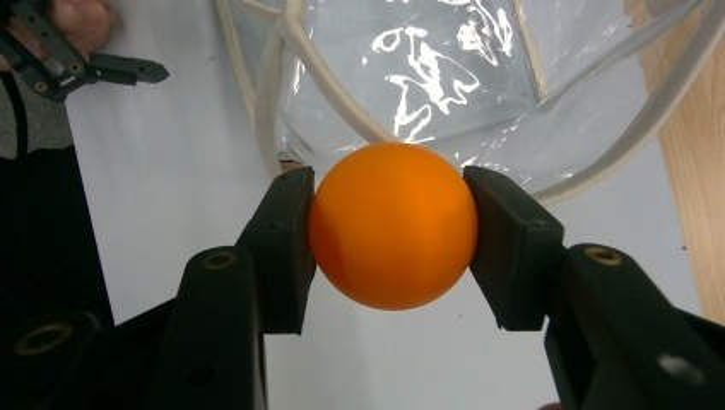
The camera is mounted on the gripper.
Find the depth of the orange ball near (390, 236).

3.4 inches or so.

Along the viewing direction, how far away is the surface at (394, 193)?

It's roughly 3.5 inches from the lens.

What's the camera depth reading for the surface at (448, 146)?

About 12.8 inches from the camera.

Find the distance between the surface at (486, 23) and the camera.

It's 12.8 inches away.

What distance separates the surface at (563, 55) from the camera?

12.7 inches.

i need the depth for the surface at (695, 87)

Depth: 13.2 inches.

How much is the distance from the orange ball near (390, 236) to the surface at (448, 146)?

Close to 10.1 inches.

